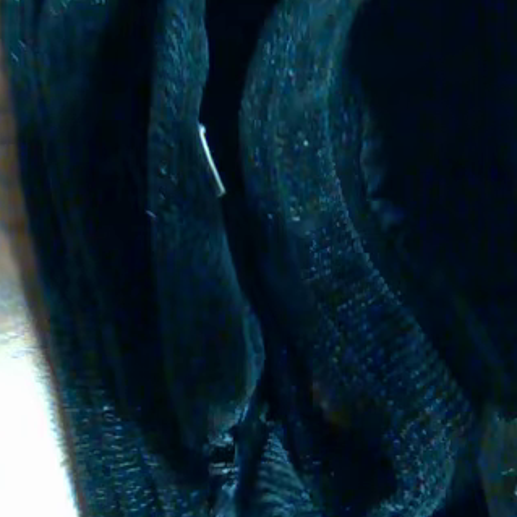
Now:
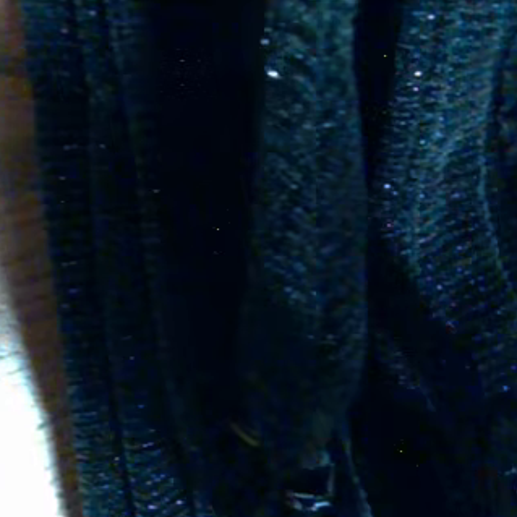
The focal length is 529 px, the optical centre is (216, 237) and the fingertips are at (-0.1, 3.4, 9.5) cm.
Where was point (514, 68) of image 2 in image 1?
[369, 164]
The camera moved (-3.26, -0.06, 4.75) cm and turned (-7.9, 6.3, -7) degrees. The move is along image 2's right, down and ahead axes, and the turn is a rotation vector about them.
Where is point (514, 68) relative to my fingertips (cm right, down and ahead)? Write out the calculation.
Same point in image 1: (369, 164)
Lens distortion: small
With the camera's turn undone = (369, 164) rotated by (7.9, -6.3, 7) degrees = (323, 107)
Shift in x = 323 - 514 = -191 px
Pixels from centre = 323 - 216 = 107 px
Depth = (focal length * move right - pixels from centre * move ahead) / shift = (529 * (-3.26) - 107 * 4.75) / (-191) = (-1724.54 - 508.25) / (-191) = -2232.79 / (-191) = 11.7 cm
Right of the camera = (x - centre x) * depth / focal length = (514 - 216) * 11.7 / 529 = 6.6 cm
Down from the camera = (y - centre y) * depth / focal length = (68 - 237) * 11.7 / 529 = -3.7 cm
From the fingertips = (right, down, depth) - fingertips = (6.6, -3.7, 11.7) - (-0.1, 3.4, 9.5) = (6.7, -7.1, 2.2) cm
Between the fingers? no
